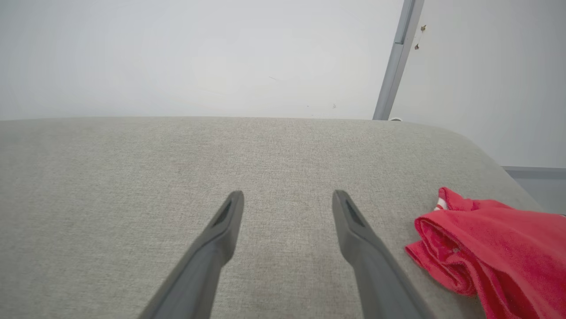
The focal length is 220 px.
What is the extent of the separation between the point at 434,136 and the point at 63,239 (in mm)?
466

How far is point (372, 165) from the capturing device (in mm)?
265

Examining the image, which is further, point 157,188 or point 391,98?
point 391,98

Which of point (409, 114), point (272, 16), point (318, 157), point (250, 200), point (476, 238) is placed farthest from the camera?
point (409, 114)

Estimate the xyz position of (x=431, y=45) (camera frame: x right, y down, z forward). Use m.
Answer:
(0.317, -0.239, 0.450)

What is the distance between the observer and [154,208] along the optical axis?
20.7cm

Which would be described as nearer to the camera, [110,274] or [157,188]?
[110,274]

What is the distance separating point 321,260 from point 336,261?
0.012 meters

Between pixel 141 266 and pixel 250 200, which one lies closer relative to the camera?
pixel 141 266

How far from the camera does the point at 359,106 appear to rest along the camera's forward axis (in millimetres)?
547

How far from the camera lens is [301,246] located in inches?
7.11

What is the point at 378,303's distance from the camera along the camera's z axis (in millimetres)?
59

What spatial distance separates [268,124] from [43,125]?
0.397 meters

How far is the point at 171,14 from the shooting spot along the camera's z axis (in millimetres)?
427

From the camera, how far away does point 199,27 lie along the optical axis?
1.460ft

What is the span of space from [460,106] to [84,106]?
0.979 m

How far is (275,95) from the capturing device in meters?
0.533

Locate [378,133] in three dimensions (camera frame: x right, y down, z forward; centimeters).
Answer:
(14.6, -3.8, 32.9)

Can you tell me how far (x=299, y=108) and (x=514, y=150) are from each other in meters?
0.664

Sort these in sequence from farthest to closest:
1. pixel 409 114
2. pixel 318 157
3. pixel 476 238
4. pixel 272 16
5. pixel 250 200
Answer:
pixel 409 114, pixel 272 16, pixel 318 157, pixel 250 200, pixel 476 238

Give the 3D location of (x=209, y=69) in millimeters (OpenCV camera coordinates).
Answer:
(-167, -205, 500)

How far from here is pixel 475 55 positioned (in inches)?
18.08

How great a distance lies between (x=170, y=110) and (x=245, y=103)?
0.199m
